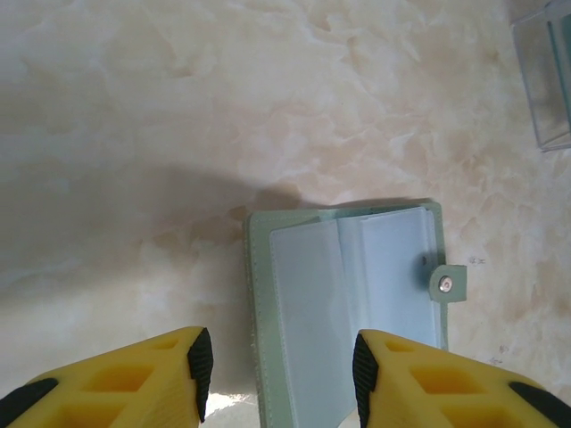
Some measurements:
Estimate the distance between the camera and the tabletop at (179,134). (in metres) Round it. 0.16 metres
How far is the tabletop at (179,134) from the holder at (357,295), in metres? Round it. 0.12 metres
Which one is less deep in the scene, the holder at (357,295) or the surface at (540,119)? The holder at (357,295)
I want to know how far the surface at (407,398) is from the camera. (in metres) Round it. 0.06 metres
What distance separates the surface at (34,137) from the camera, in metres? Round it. 0.13 metres
